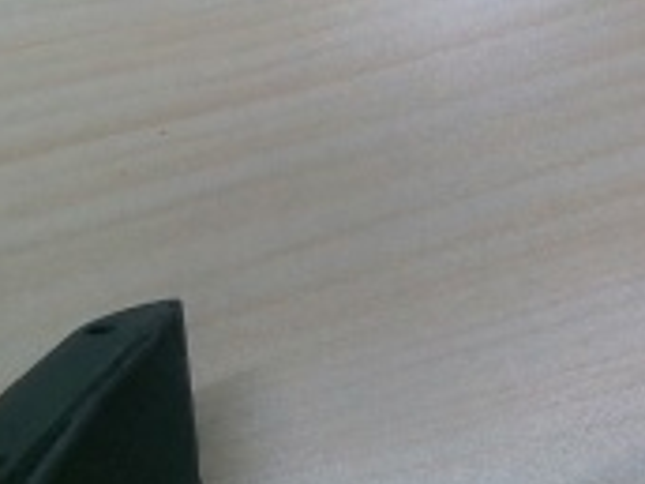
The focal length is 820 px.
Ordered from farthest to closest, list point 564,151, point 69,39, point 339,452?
point 69,39
point 564,151
point 339,452

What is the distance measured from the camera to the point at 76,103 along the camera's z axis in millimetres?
140

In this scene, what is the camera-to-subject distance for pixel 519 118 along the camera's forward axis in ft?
0.425

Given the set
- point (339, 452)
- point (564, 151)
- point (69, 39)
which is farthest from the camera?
point (69, 39)

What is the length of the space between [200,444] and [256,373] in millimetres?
12

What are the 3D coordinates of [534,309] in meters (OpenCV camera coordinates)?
(0.030, 0.009, 0.110)

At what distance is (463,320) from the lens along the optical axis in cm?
11.1

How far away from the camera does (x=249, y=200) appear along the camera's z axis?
12.6cm

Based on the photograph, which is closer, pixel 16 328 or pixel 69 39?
pixel 16 328

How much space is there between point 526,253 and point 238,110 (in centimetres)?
5.3

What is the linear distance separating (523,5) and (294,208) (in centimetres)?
5.7

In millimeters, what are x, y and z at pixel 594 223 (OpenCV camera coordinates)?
(40, -3, 117)

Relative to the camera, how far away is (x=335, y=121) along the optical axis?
0.435 ft

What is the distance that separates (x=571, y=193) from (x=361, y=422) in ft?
0.156

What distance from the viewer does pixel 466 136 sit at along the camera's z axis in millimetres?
128

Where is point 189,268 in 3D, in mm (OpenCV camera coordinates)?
(-19, 4, 120)

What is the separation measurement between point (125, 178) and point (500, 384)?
2.58 inches

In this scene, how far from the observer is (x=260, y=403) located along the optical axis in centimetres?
10.7

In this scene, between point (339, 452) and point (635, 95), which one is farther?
point (635, 95)

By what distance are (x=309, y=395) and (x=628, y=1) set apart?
0.298 ft

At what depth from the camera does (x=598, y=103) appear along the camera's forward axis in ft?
0.425

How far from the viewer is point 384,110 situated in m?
0.133

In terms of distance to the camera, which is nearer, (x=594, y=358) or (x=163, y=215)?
(x=594, y=358)
